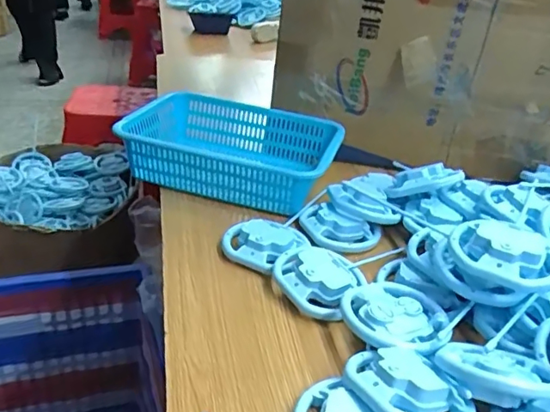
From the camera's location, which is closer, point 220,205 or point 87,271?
point 220,205

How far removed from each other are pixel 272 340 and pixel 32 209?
1.108 m

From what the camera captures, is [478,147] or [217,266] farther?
[478,147]

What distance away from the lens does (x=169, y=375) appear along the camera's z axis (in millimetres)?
464

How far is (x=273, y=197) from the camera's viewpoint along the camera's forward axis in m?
0.715

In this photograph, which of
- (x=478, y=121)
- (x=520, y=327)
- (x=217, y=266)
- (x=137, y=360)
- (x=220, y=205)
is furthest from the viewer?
(x=137, y=360)

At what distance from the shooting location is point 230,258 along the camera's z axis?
2.021 ft

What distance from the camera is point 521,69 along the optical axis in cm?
79.0

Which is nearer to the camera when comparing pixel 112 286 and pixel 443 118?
pixel 443 118

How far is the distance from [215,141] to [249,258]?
36.6 cm

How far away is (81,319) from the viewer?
1.147m

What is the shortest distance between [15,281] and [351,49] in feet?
2.587

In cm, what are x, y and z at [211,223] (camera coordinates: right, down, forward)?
(-8.4, 2.3, 71.0)

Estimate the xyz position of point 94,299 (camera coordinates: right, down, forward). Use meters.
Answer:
(-0.382, 0.199, 1.127)

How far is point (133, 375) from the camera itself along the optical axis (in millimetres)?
1254

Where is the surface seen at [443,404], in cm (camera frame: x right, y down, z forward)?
(13.1, 15.5, 41.7)

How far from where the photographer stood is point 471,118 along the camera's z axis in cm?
84.5

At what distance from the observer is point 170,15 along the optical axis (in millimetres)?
2026

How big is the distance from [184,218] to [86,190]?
89.6 cm

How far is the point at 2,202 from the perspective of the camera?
1.408 metres

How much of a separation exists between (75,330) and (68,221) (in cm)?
35.6

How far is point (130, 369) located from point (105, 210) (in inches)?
17.50

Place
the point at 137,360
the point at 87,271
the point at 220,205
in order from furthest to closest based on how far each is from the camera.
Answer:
the point at 137,360, the point at 87,271, the point at 220,205
